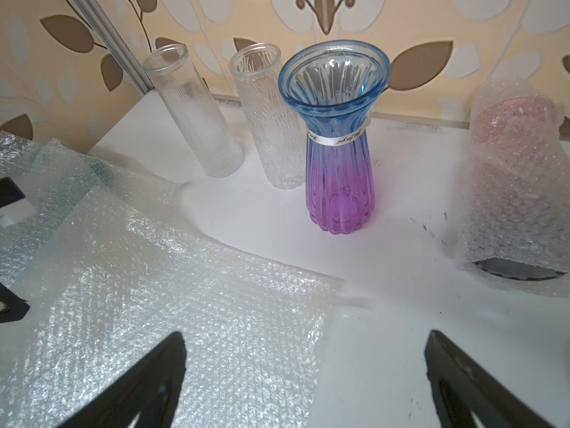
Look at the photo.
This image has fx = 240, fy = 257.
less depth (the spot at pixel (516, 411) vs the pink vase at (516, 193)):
the spot at pixel (516, 411)
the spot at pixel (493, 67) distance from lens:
14.2 inches
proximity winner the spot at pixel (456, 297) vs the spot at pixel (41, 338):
the spot at pixel (456, 297)
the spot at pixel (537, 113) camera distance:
11.5 inches
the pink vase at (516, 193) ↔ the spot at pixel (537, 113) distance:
5.5 inches
